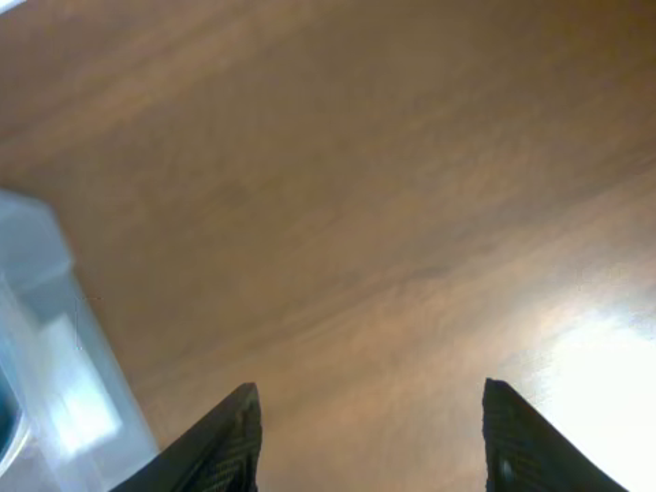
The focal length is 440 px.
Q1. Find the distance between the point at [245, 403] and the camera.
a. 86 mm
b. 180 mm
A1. a

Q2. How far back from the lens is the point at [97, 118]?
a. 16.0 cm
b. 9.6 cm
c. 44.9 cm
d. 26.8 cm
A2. c

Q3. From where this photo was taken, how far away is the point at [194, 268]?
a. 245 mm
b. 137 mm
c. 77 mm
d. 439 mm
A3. d

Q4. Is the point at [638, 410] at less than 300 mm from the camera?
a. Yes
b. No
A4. b

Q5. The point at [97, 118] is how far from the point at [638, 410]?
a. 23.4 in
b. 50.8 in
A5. a

